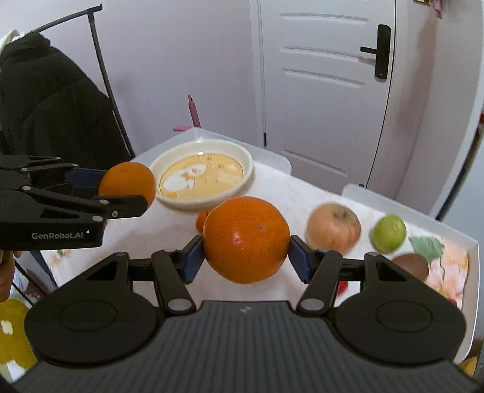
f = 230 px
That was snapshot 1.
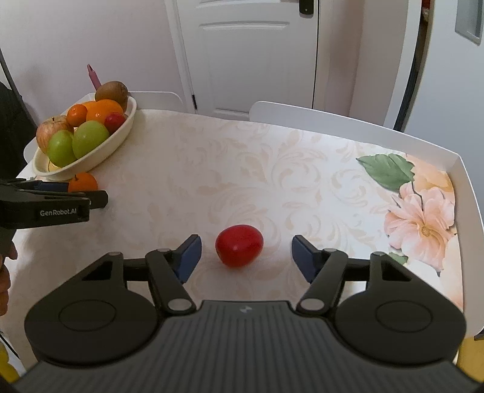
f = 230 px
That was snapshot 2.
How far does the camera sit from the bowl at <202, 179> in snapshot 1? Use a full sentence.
In camera coordinates, the bowl at <202, 179> in snapshot 1 has a depth of 43cm.
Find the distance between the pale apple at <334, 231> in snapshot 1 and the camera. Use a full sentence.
Looking through the camera, the pale apple at <334, 231> in snapshot 1 is about 25cm away.
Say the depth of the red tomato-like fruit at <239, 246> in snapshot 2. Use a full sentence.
Along the camera's viewing axis, the red tomato-like fruit at <239, 246> in snapshot 2 is 15cm out.
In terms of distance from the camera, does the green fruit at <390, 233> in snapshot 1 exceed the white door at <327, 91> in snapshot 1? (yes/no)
No.
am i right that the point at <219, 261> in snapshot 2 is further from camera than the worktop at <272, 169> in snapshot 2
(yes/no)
No.
